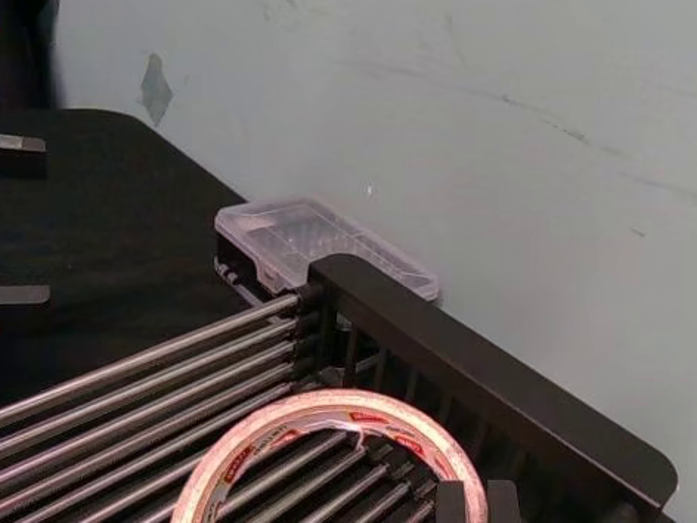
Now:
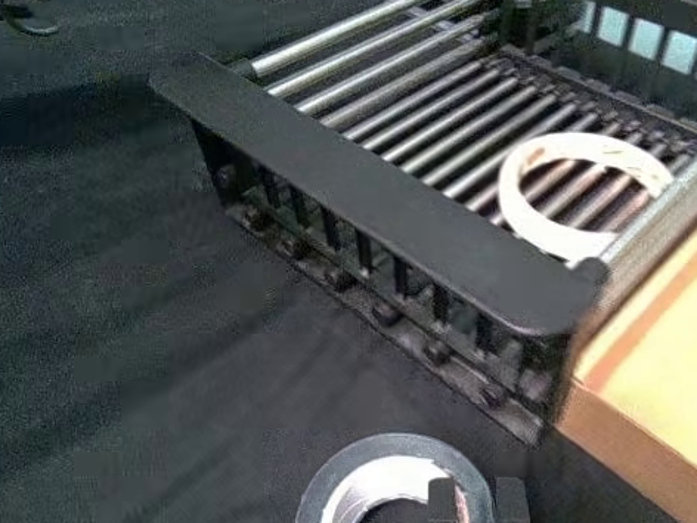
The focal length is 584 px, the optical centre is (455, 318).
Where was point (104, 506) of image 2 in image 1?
out of view
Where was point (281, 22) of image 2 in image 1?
[80, 285]
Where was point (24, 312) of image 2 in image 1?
out of view
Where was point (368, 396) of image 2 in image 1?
out of view
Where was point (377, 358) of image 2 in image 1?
out of view
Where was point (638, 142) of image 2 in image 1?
out of view
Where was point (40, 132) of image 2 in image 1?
out of view
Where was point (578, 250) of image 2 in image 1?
out of view
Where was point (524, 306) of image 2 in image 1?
out of view
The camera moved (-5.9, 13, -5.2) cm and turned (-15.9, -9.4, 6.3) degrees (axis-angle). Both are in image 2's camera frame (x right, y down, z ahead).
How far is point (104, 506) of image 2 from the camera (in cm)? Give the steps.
Match in image 1: out of view, so can't triangulate
Depth ≈ 21.5 cm
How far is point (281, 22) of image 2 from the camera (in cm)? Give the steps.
Match in image 1: (80, 285)
Lens distortion: small
Corrected for the turn = (80, 285) rotated by (15.9, 9.4, -6.3) degrees = (181, 162)
Shift in y = 162 - 22 = 140 px
Pixels from centre = 162 - 318 = -156 px
Depth = (focal length × move down - pixels from centre × move ahead) / shift = (584 × 13 - (-156) × (-5.2)) / 140 = (7592 - 811.2) / 140 = 6780.8 / 140 = 48.4 cm
